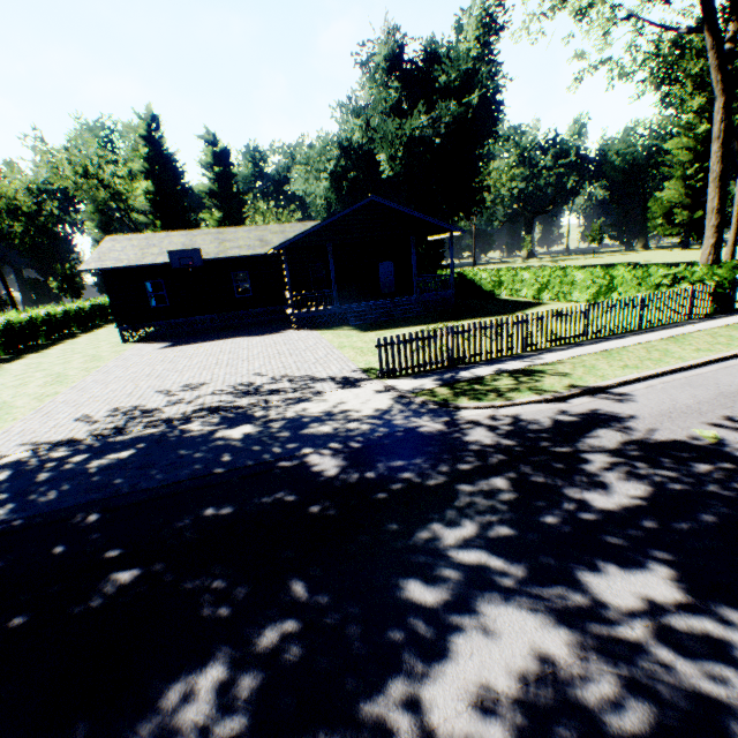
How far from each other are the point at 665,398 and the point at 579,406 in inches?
71.5

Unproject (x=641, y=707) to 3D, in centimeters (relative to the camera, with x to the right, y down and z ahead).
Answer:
(204, 253, 276)

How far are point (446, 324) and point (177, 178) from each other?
49.5 metres

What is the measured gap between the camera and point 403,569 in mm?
4195

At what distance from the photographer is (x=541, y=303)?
70.3 feet

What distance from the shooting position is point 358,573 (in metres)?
4.20

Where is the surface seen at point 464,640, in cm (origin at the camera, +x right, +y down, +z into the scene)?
(87, 248, 337)

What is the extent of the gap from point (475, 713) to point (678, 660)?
1.76 m

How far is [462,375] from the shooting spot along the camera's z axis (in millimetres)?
10242

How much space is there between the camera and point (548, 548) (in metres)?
4.28

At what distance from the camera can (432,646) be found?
334 centimetres

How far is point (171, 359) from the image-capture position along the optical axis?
16812 mm

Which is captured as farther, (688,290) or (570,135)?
(570,135)

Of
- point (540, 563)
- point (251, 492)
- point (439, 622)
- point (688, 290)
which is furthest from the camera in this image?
point (688, 290)

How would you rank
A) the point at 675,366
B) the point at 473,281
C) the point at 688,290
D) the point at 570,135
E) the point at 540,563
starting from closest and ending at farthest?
the point at 540,563, the point at 675,366, the point at 688,290, the point at 473,281, the point at 570,135

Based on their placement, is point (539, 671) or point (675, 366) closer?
point (539, 671)

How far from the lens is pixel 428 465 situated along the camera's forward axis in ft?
20.3

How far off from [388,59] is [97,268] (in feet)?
98.1

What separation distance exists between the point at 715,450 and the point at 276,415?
27.3 feet

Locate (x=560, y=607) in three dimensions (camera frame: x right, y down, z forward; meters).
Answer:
(1.86, 2.31, 3.58)

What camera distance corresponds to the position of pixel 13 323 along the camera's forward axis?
23891mm

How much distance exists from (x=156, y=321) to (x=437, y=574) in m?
24.1

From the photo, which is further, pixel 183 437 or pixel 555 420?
pixel 183 437
